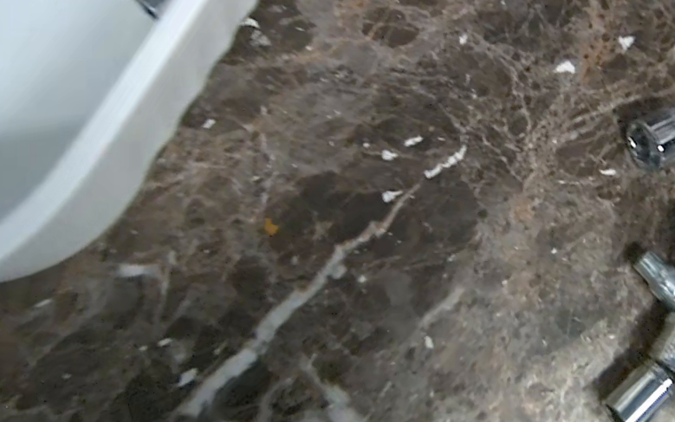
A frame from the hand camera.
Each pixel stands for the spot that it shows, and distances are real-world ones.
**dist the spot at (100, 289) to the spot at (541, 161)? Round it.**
About 6 inches.

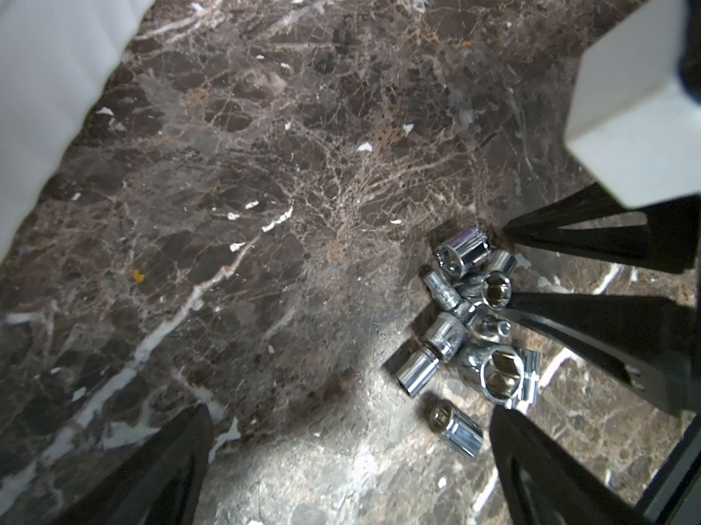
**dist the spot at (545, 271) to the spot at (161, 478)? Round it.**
About 8 inches.

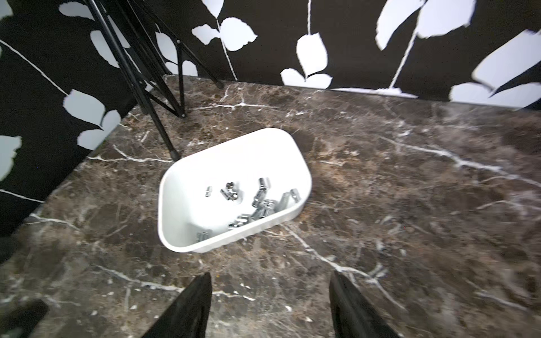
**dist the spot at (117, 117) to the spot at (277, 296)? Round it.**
About 26 inches.

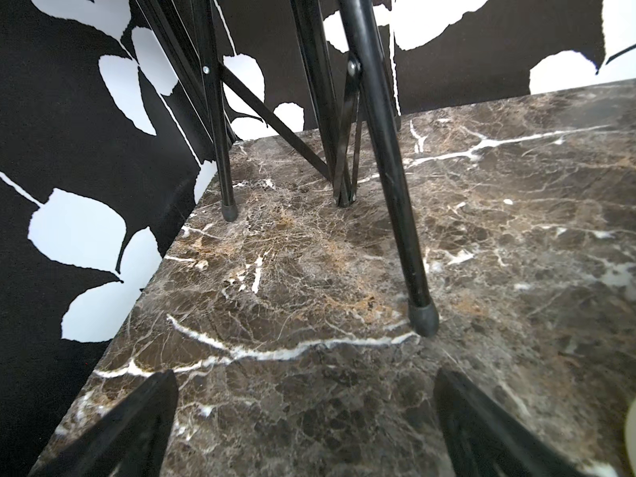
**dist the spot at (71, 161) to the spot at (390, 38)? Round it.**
About 15 inches.

